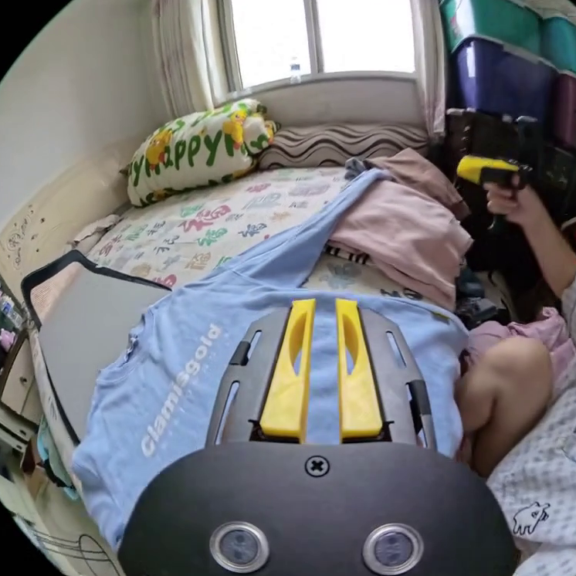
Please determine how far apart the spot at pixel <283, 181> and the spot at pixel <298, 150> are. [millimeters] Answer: 282 mm
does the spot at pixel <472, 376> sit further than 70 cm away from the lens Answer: No
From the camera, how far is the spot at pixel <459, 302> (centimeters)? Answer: 53.2 cm
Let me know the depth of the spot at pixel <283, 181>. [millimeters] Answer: 950 mm
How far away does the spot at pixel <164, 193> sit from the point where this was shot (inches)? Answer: 48.5 in
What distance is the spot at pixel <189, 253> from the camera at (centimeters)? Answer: 63.3 cm
